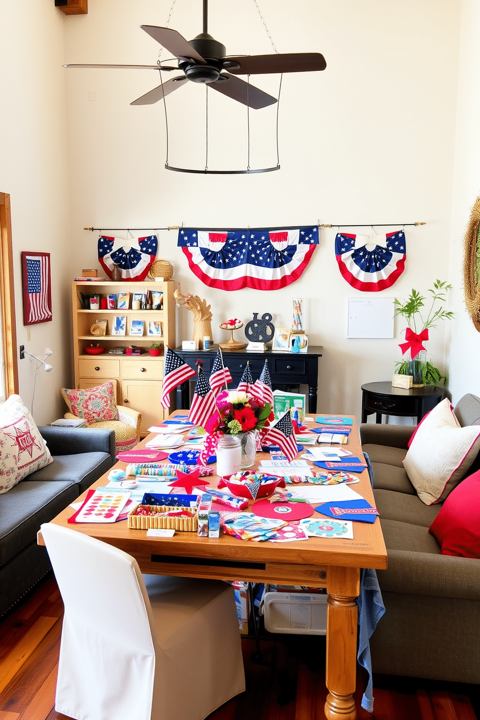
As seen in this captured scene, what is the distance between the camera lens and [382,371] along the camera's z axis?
208 inches

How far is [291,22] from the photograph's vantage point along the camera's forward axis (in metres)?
5.05

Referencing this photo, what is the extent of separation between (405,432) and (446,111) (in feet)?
8.70

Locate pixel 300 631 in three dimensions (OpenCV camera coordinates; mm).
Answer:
(248, 1118, 2566)

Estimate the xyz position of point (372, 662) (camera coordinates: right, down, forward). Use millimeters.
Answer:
(505, 1151, 2376)

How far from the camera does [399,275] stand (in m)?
5.16

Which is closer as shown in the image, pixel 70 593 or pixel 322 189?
pixel 70 593

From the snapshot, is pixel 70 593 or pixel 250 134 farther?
pixel 250 134

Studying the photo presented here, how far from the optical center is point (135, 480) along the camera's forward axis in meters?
2.62

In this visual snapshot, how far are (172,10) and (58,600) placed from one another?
463cm

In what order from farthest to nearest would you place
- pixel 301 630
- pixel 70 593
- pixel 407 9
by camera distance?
pixel 407 9 > pixel 301 630 > pixel 70 593

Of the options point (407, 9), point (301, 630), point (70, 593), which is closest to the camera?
point (70, 593)

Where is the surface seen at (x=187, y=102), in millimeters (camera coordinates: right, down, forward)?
(-444, -2192, 5254)

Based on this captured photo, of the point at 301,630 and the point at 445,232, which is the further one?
the point at 445,232

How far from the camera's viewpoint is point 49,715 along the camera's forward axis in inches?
88.6

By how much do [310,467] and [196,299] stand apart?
8.97 ft

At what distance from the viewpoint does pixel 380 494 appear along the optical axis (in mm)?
3240

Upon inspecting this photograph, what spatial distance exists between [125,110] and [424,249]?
2808mm

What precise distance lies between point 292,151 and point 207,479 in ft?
11.3

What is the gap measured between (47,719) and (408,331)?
3.57m

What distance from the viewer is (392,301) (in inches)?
205

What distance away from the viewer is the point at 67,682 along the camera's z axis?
7.20 feet

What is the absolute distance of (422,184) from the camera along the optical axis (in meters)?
5.05
